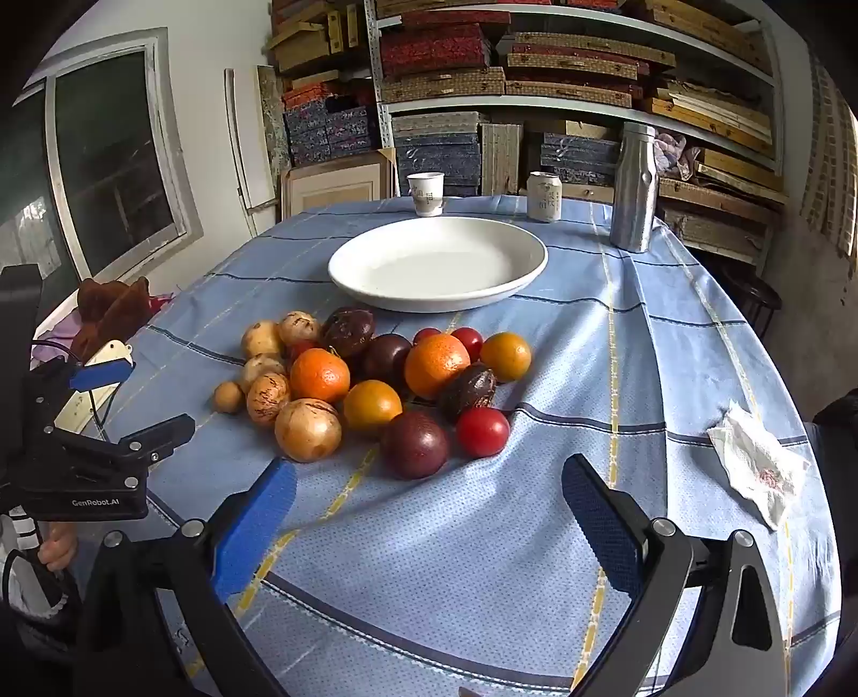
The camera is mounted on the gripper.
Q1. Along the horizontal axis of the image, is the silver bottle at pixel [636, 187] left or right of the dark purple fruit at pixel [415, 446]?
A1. right

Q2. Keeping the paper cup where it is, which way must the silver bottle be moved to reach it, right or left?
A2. left

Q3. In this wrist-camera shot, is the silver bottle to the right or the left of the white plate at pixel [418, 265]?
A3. right

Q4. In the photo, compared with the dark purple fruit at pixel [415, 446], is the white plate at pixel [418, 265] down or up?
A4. up

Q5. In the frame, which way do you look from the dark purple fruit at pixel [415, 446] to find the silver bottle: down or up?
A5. up

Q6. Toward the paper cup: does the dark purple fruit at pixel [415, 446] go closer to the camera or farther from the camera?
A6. farther

